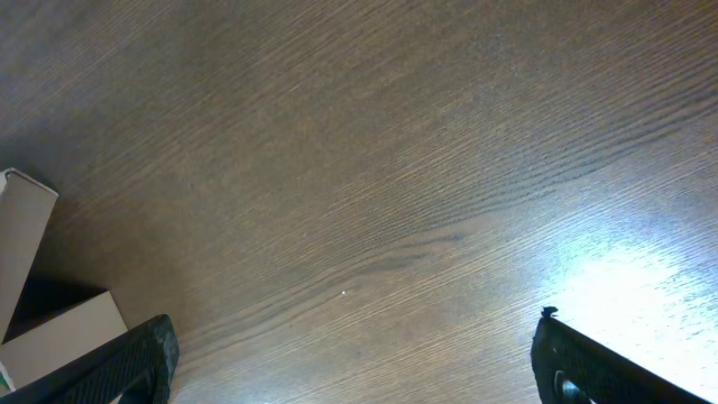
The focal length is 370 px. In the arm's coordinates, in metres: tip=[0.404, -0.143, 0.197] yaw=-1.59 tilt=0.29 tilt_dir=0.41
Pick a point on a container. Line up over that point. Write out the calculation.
Container: at (61, 341)
Where the gripper would land: (388, 203)
Offset right in the image ≈ -0.267 m
Offset up in the image ≈ -0.116 m
Image right, in the arm's axes = (cos(yaw), sin(yaw)) = (cos(-1.59), sin(-1.59)) = (-0.019, -1.000)
Image up, in the arm's axes = (-sin(yaw), cos(yaw)) = (1.000, -0.019)
Move = offset right × image right + offset up × image up = -0.267 × (-0.019, -1.000) + (-0.116) × (1.000, -0.019) = (-0.111, 0.269) m
New position = tip + move = (0.404, -0.143) + (-0.111, 0.269) = (0.293, 0.126) m
Distance to move = √((-0.111)² + 0.269²) = 0.291 m
Lined up before the move (within 0.02 m)? 0.291 ≥ 0.02, so no
